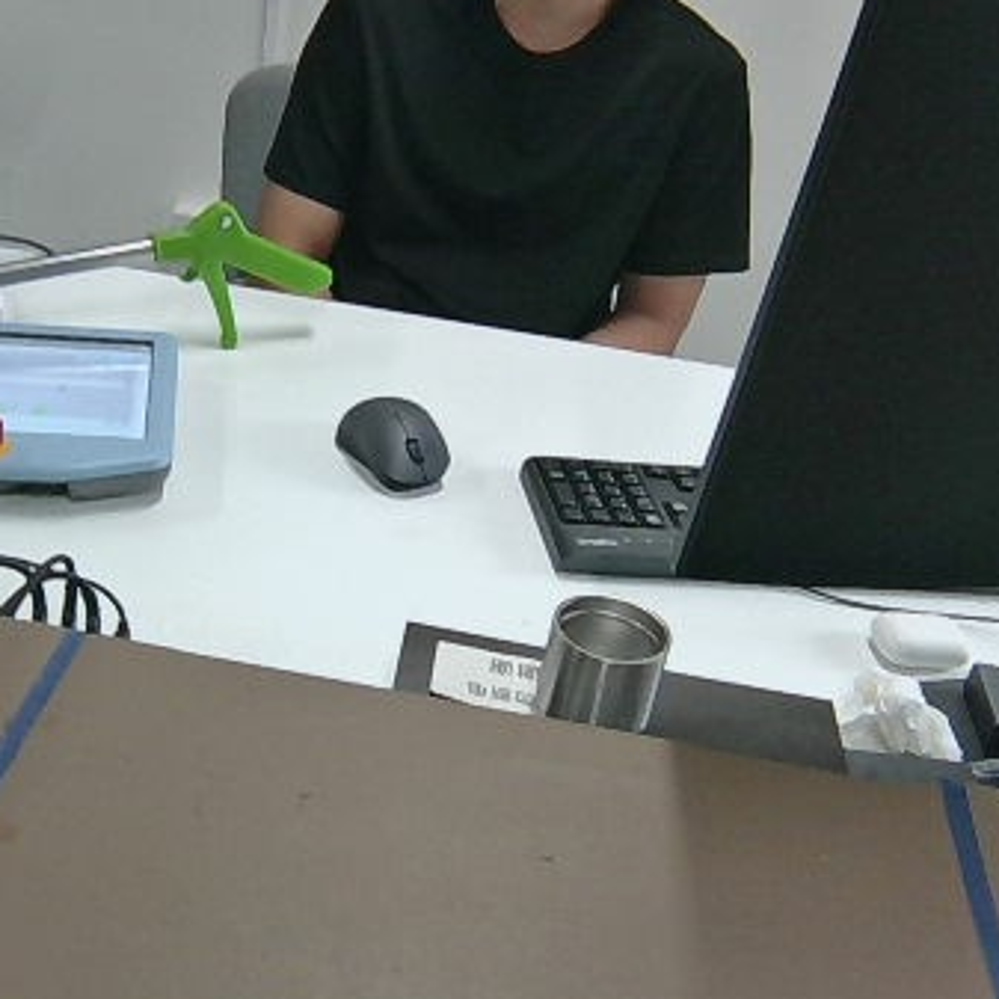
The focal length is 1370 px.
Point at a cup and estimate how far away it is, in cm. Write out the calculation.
Position in the image: (603, 662)
Opposite edges: (547, 649), (663, 675)
Apparent size = √((663 − 547)² + (675 − 649)²) = 119 px
Real size ≈ 5.5 cm
Distance = focal length × real size / apparent size = 1370 × 5.5 / 119 = 63.3 cm
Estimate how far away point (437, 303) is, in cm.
144.5
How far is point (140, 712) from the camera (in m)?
0.590
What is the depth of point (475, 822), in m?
0.557
